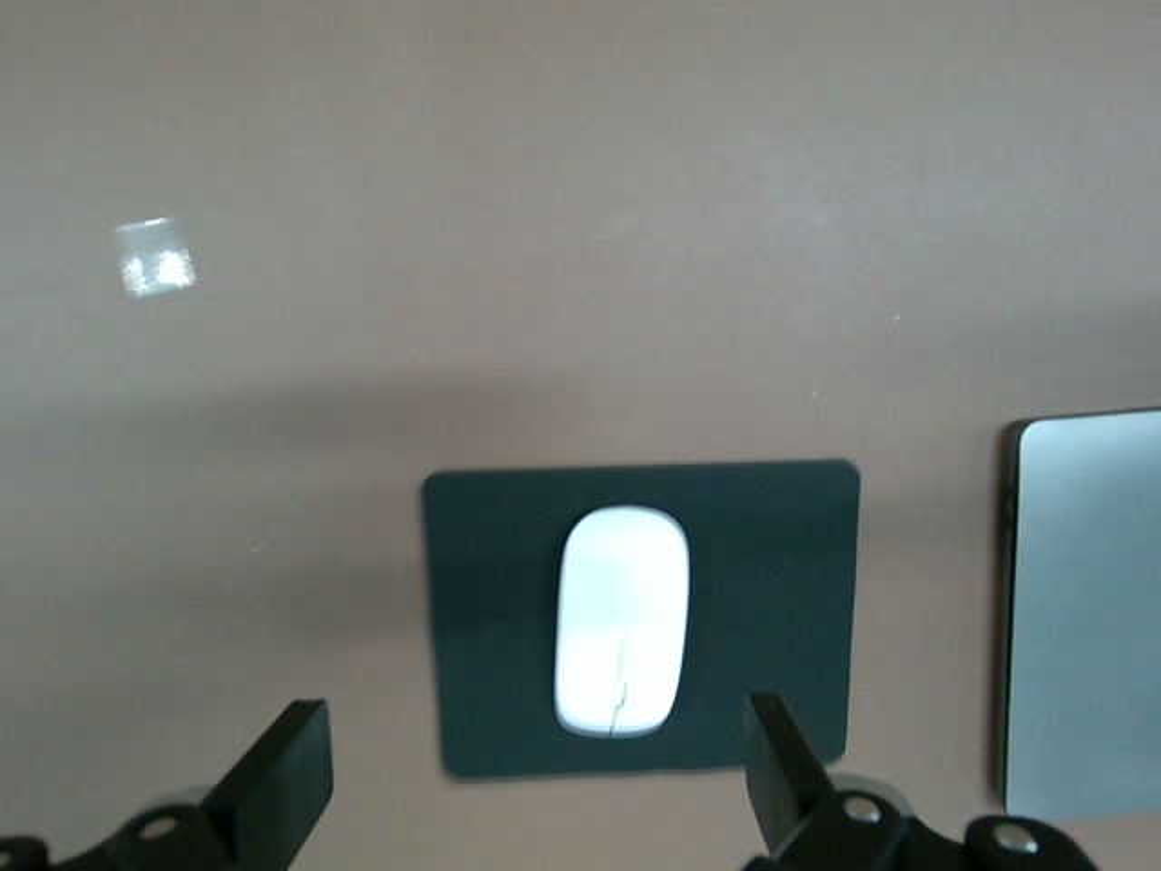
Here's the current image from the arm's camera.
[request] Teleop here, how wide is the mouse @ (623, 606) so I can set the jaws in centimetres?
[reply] A gripper closing on the mouse @ (623, 606) needs an opening of about 6.0 cm.
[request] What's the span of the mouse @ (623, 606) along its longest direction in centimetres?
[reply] In real life, the mouse @ (623, 606) is about 11.5 cm long.
